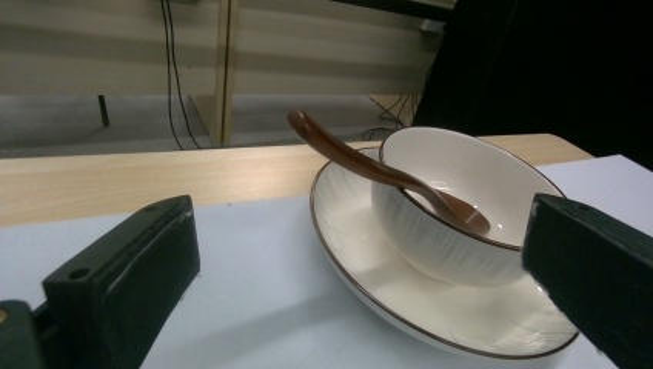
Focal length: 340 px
Of the point at 610,183 and the point at 359,231, which is a longer way from the camera?
My answer is the point at 610,183.

Which of the two, the point at 314,340 or the point at 347,162, is further from the camera?
The point at 314,340 is further away.

Estimate the true distance between the point at 314,340 and the point at 308,166. Give it in cm.
Around 19.0 centimetres, point to point.

Farther one, the point at 237,20 or the point at 308,166?
The point at 237,20 is farther.

Say the depth of the point at 302,33. Give it in cm.
Estimated at 136.9 centimetres.

